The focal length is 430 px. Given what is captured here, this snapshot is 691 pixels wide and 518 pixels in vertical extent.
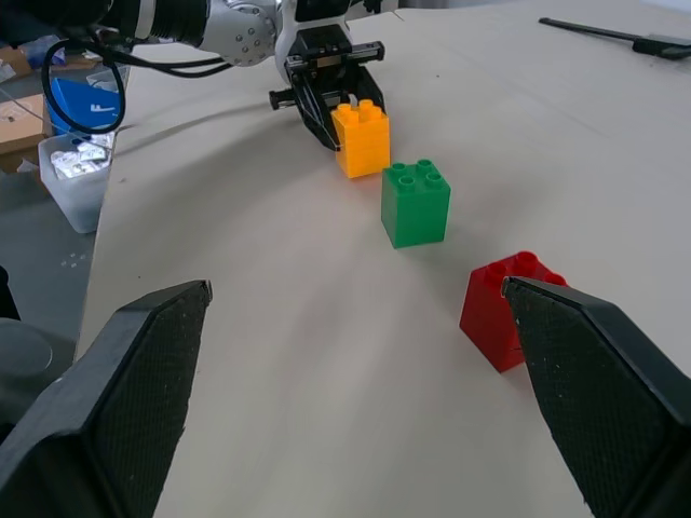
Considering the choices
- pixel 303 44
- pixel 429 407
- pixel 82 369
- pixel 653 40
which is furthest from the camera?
pixel 653 40

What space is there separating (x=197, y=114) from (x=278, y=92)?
0.095 m

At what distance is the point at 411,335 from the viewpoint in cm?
20.5

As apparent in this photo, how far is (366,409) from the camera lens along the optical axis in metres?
0.177

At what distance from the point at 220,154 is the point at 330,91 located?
4.15 inches

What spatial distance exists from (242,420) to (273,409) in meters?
0.013

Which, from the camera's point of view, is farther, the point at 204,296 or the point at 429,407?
the point at 429,407

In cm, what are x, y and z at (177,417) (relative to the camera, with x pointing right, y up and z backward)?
(-3.0, -3.0, -7.9)

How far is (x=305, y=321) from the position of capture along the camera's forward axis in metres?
0.215

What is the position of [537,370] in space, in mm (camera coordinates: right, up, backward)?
(42, -24, -89)

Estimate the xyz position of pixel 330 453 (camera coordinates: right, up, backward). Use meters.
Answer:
(-0.003, -0.076, -0.164)

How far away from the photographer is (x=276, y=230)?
27.2 centimetres

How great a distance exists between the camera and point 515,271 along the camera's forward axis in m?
0.182

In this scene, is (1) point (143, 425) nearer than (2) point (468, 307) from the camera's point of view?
Yes

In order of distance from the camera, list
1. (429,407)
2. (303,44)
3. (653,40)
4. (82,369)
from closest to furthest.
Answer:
(82,369), (429,407), (303,44), (653,40)

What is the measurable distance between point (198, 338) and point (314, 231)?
0.588 ft

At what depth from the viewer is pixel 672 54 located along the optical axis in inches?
18.41

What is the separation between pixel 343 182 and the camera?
0.309 m

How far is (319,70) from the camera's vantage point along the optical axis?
1.109ft

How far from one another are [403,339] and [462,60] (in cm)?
41.8

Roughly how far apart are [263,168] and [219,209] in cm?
5.7

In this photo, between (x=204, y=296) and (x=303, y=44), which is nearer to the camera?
(x=204, y=296)

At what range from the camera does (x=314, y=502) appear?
15.1 cm
